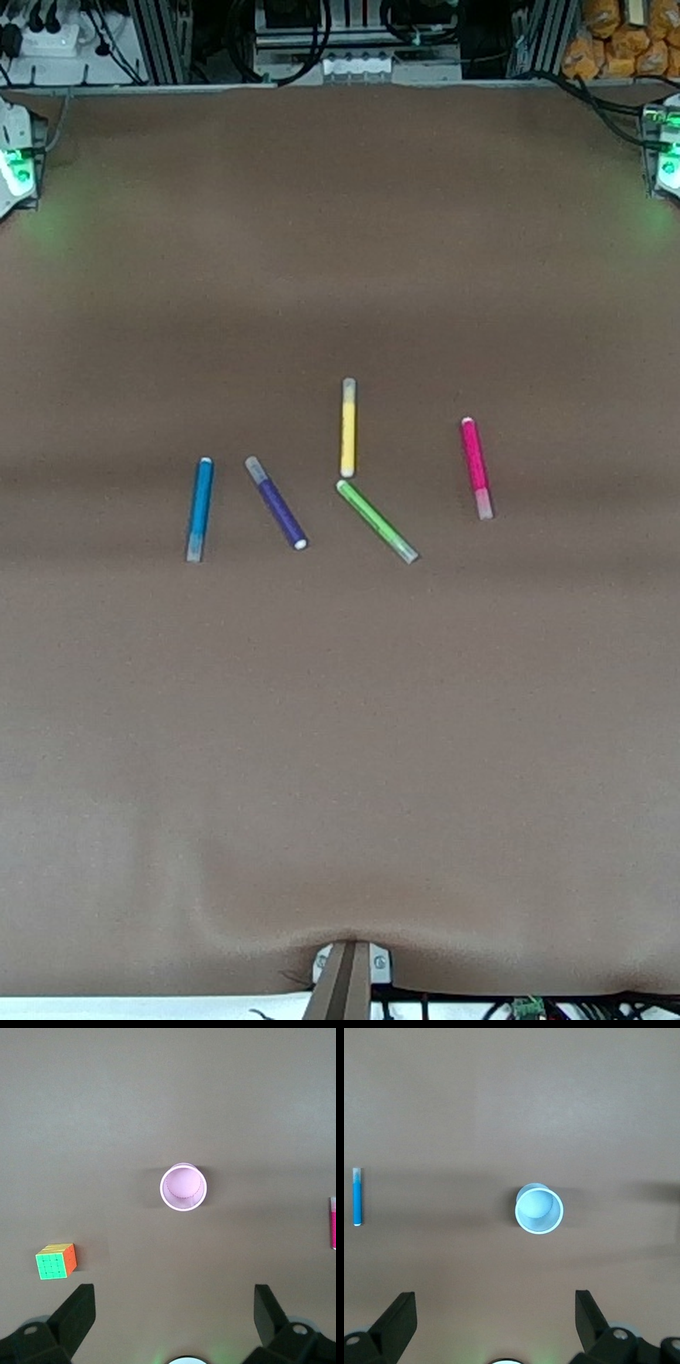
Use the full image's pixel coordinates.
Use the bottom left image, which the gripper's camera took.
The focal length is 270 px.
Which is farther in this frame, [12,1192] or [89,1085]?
[12,1192]

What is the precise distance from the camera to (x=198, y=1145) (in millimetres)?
600

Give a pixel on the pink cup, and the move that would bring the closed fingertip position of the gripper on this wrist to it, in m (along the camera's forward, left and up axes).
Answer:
(183,1187), offset (0.444, -0.032, 0.084)

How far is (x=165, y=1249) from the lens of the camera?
25.69 inches

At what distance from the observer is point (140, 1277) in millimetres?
671

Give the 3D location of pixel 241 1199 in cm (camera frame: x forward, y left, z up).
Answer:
(61.8, -17.2, -0.9)

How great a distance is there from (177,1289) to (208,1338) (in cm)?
16.6

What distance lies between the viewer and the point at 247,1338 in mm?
689

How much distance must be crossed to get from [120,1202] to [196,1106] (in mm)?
274

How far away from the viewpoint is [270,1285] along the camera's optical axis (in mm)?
656

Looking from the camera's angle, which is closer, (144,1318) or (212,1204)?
(212,1204)

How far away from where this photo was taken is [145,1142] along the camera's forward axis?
1.988 feet

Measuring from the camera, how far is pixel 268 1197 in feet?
2.009

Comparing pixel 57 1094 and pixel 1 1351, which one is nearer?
pixel 1 1351

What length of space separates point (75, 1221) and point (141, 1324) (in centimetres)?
31.2

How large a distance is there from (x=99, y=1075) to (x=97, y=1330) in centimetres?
61.2

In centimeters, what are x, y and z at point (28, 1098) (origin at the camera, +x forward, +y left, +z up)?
(60.3, 29.5, 20.6)

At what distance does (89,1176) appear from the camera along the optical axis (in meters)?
0.628
